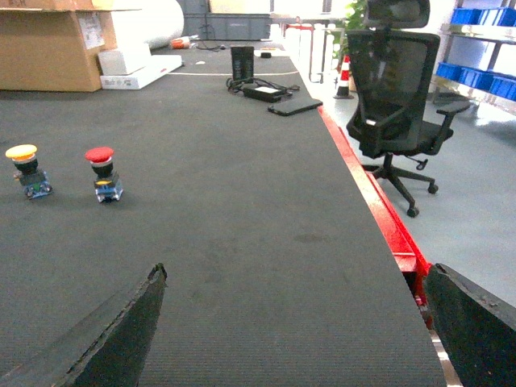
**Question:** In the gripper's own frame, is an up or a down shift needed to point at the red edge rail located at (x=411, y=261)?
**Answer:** Down.

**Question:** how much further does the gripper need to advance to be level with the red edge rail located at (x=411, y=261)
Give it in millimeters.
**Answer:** 241 millimeters.

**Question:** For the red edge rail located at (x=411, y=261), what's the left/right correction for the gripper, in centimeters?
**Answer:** Right 17.4 centimeters.

